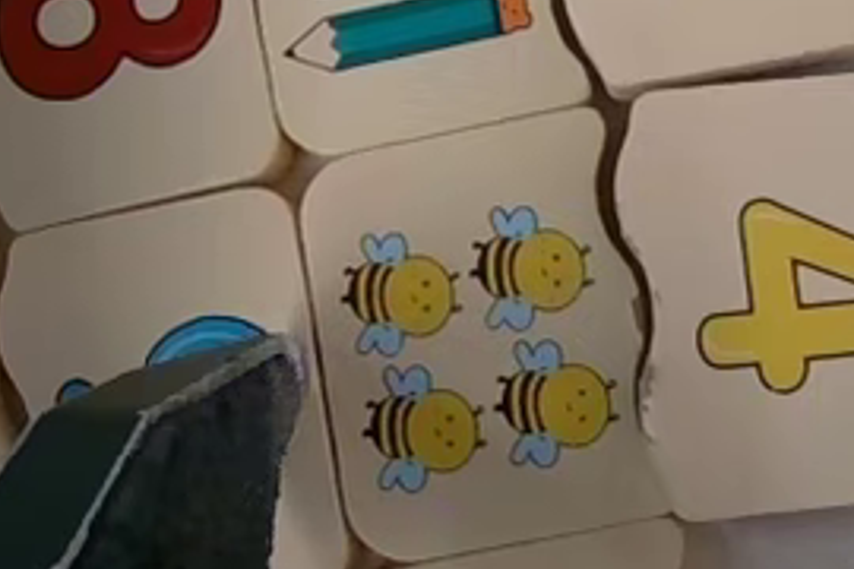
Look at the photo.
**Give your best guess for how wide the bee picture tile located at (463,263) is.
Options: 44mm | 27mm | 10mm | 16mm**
27mm

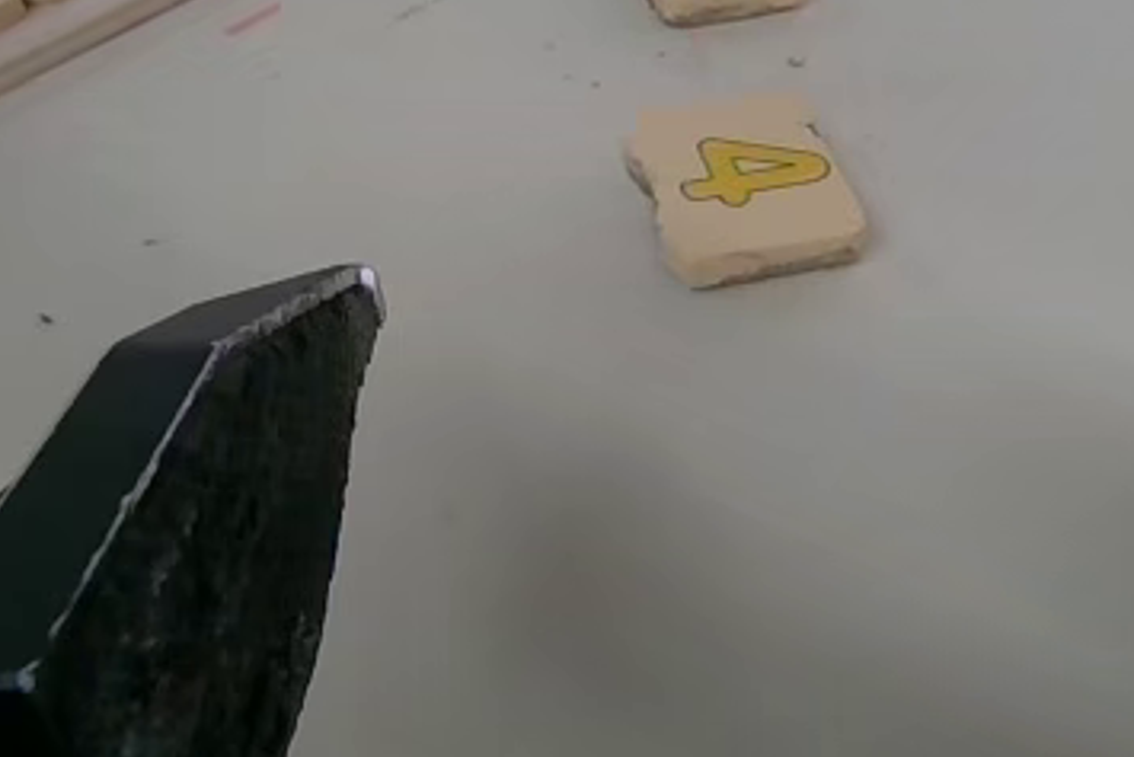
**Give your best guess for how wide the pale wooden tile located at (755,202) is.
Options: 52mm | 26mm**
26mm

